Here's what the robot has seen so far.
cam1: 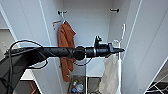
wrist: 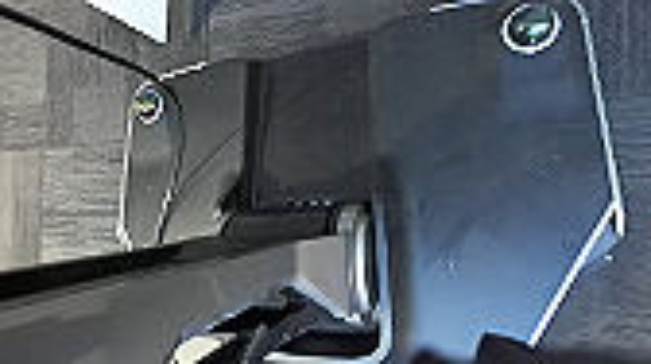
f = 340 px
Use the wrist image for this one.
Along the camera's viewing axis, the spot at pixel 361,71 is forty-nine centimetres out.
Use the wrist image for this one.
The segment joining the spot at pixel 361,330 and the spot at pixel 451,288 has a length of twelve centimetres.
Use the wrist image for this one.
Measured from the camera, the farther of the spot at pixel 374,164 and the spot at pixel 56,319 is the spot at pixel 374,164.
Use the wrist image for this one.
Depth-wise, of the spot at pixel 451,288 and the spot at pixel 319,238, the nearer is the spot at pixel 319,238.
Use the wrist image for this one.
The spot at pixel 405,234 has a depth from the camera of thirty-nine centimetres.
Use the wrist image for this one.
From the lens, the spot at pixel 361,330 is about forty-two centimetres away.
